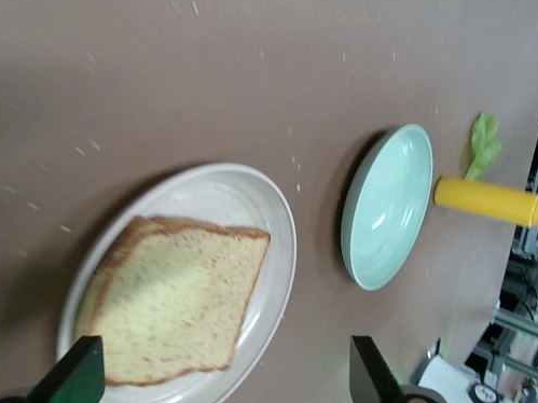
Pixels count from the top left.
Left of the end effector or right of it, where's the mint-green plate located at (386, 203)? Answer in JSON. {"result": "right"}
Left of the end effector or right of it, where's the bread? Answer in JSON. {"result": "left"}
Determine if the end effector, advanced 5 cm along its pointing direction, would still be short of the bread. Answer in JSON. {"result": true}
How far ahead of the fingertips is the mint-green plate, measured along the gripper's pointing direction, in centimetres? Answer in JSON. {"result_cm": 36.4}
